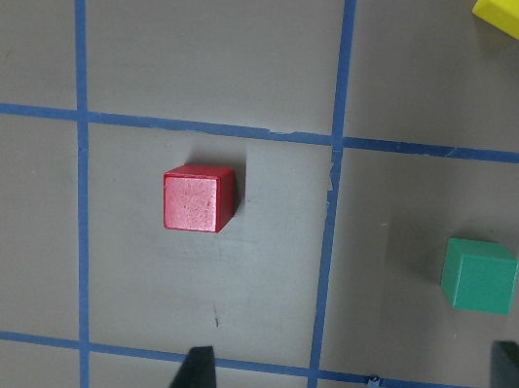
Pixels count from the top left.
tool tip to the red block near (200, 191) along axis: 21.5 centimeters
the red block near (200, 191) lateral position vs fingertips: left: 10.8 centimeters
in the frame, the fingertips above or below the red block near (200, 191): below
